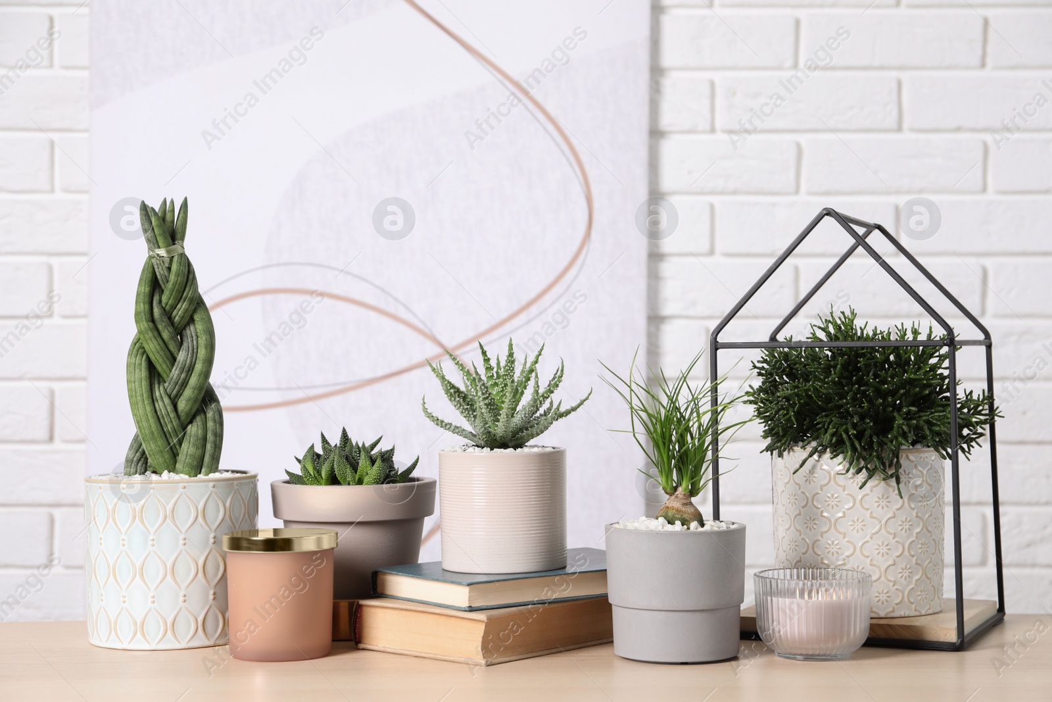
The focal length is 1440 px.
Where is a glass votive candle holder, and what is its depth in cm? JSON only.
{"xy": [280, 593], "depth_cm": 98.2}
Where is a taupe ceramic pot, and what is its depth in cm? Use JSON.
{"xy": [361, 524], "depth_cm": 106.4}
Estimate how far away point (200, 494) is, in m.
1.016
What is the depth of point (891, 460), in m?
1.014
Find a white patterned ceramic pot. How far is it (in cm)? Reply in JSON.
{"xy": [162, 557], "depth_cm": 100.8}
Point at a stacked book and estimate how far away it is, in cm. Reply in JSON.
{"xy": [482, 612], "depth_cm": 97.8}
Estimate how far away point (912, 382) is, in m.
1.024
